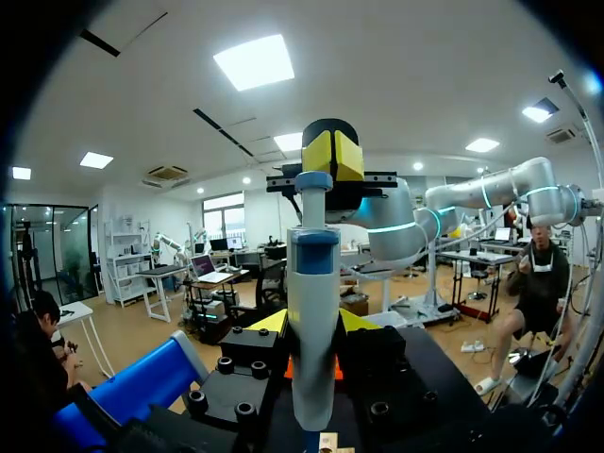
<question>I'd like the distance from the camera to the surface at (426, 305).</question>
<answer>Approximately 2.16m.</answer>
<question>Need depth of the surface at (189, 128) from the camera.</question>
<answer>Approximately 1.97m.</answer>
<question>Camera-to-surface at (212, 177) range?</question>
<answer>Approximately 3.84m.</answer>
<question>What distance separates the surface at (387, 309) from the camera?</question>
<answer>Approximately 1.89m.</answer>
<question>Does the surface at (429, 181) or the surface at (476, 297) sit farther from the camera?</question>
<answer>The surface at (429, 181).</answer>
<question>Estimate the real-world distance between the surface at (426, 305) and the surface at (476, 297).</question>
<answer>Approximately 1.03m.</answer>
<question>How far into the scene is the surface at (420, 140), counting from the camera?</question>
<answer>Approximately 2.92m.</answer>
